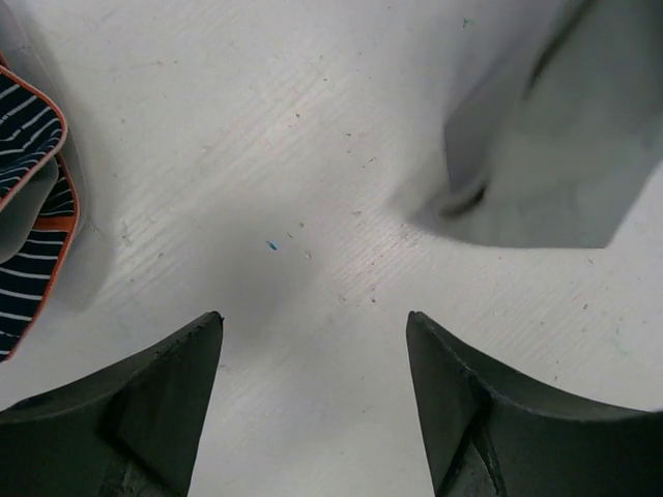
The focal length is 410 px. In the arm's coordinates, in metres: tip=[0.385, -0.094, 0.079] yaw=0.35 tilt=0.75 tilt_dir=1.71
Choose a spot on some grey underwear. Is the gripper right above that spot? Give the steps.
Grey underwear: at (559, 155)
Going straight down, the gripper lands at: (296, 284)
Offset right in the picture ≈ 0.158 m
Offset up in the picture ≈ 0.073 m
Picture right, in the arm's axes = (cos(yaw), sin(yaw)) = (cos(0.35), sin(0.35)) = (0.939, 0.343)
Picture up, in the arm's axes = (-sin(yaw), cos(yaw)) = (-0.343, 0.939)
Move = offset right × picture right + offset up × picture up = 0.158 × (0.939, 0.343) + 0.073 × (-0.343, 0.939) = (0.123, 0.123) m
New position = tip + move = (0.385, -0.094) + (0.123, 0.123) = (0.508, 0.029) m
Length of the move = √(0.123² + 0.123²) = 0.174 m
Lined up (within 0.02 m)? 0.174 ≥ 0.02, so no
